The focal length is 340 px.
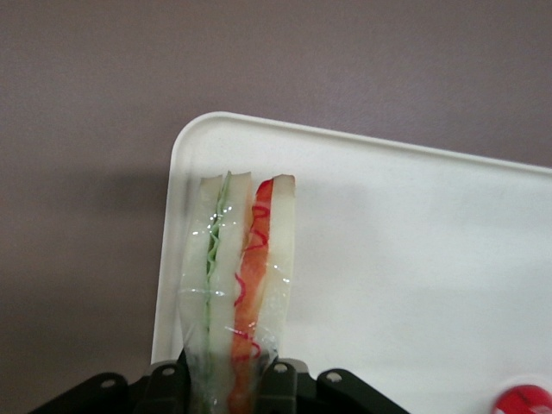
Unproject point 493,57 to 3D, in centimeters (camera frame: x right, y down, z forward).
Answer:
(14.6, -10.5, 22.6)

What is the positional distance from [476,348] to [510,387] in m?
0.04

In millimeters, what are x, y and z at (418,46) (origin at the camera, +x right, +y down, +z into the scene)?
(95, -112, 225)

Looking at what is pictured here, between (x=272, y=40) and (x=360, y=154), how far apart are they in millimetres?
98

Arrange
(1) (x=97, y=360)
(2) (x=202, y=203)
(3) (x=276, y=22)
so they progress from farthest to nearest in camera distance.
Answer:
(1) (x=97, y=360) → (3) (x=276, y=22) → (2) (x=202, y=203)

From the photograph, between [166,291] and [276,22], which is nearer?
[276,22]

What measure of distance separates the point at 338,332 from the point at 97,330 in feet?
0.62

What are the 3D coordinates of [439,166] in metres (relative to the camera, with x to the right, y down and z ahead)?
(0.115, -0.032, 0.238)

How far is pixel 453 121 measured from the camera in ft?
0.77

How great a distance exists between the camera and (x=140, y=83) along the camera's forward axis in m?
0.23

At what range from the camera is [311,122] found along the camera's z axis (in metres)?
0.23

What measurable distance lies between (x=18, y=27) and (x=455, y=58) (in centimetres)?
29.6

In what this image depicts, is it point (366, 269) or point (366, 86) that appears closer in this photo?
point (366, 86)

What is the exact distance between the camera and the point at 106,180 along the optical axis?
0.24 meters

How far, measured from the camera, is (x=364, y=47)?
22.5 cm

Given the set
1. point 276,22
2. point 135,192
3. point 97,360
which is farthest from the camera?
point 97,360

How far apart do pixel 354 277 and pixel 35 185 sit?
24.5cm

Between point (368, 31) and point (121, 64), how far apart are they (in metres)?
0.17

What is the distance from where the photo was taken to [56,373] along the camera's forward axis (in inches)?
10.63

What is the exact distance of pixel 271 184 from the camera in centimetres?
17.8

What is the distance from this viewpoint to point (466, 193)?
241 mm

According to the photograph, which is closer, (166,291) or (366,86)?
(366,86)

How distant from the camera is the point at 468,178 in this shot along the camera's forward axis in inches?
9.43
